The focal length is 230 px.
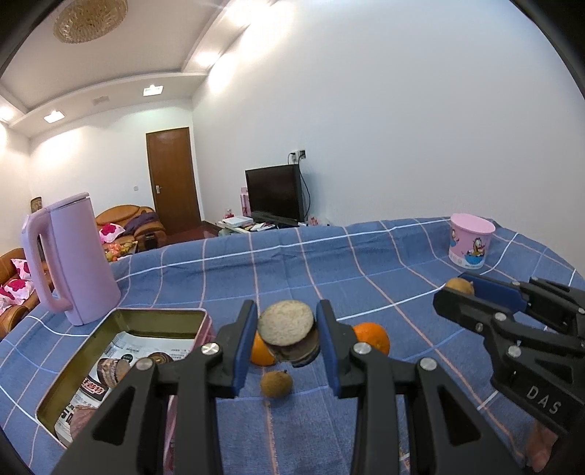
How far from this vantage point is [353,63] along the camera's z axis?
0.988 m

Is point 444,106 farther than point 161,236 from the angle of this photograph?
No

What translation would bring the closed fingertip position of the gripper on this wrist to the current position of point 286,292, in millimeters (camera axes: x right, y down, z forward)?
(1, 29, 200)

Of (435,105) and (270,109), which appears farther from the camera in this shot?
(270,109)

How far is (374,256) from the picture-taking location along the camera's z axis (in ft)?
1.268

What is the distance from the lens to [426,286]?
29.3 centimetres

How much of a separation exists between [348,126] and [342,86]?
293mm

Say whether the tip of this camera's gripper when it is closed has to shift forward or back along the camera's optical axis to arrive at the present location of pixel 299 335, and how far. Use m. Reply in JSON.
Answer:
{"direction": "back", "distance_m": 0.024}

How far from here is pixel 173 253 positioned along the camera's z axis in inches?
15.43

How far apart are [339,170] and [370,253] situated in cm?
117.3

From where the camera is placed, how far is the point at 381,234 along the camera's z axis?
1.322 ft

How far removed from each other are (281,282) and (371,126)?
1.186 meters

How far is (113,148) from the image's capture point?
278.7 centimetres

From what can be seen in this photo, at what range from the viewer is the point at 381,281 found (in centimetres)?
33.1

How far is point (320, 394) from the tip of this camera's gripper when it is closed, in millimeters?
101

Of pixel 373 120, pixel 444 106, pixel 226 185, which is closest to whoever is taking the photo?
pixel 444 106

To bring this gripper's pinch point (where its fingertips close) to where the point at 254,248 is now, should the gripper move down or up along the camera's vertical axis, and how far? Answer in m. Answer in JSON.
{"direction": "up", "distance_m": 0.037}

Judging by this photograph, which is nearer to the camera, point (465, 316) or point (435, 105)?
point (465, 316)

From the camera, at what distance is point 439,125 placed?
2.525 feet

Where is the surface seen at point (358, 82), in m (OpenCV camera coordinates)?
(0.443, -1.020, 1.026)

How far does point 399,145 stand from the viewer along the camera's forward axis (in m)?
1.004

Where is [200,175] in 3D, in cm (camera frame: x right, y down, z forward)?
(-160.1, -138.9, 382.6)

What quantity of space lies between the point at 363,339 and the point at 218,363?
0.141 meters

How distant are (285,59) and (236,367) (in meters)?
2.133

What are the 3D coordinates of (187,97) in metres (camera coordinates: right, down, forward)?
(-1.970, -3.040, 3.356)

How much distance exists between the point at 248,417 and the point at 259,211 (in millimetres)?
2040

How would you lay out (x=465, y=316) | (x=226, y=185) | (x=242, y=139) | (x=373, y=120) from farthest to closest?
(x=226, y=185), (x=242, y=139), (x=373, y=120), (x=465, y=316)
